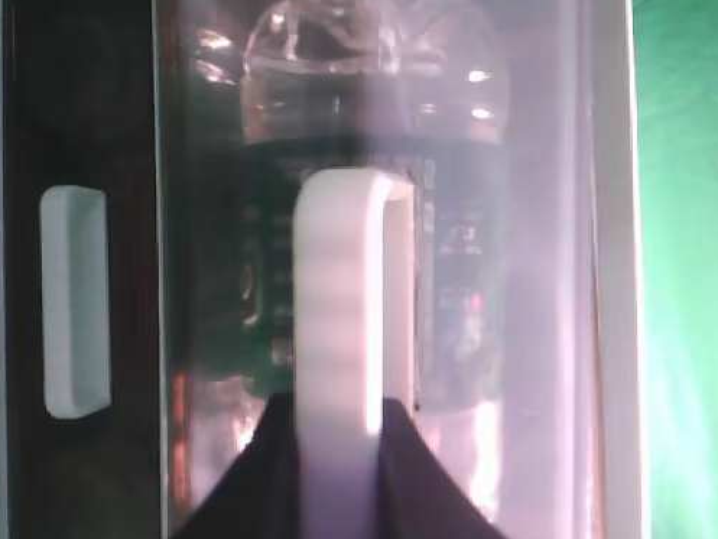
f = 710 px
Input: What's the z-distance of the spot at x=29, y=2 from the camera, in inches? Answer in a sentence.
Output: The estimated depth of the spot at x=29, y=2 from the camera is 13.9in.
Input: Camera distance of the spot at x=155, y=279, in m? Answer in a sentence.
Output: The spot at x=155, y=279 lies at roughly 0.324m from the camera.
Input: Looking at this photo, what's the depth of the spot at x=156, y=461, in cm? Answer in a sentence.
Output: The z-distance from the camera to the spot at x=156, y=461 is 32.2cm.
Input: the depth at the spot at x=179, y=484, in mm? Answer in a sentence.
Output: Measured from the camera, the spot at x=179, y=484 is 317mm away.
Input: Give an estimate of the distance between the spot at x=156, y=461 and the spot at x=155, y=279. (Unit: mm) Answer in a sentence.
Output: Between the spot at x=156, y=461 and the spot at x=155, y=279, the distance is 82mm.
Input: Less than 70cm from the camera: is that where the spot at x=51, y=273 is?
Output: Yep
